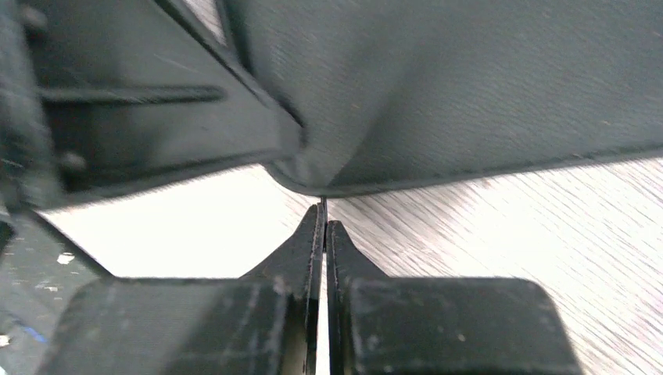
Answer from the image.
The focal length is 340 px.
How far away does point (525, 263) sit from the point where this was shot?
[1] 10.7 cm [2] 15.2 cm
2

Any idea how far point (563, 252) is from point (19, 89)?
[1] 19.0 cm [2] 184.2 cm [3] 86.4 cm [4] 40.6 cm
1

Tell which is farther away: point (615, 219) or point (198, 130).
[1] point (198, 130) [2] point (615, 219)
2

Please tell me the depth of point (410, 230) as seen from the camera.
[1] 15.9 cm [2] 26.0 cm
1

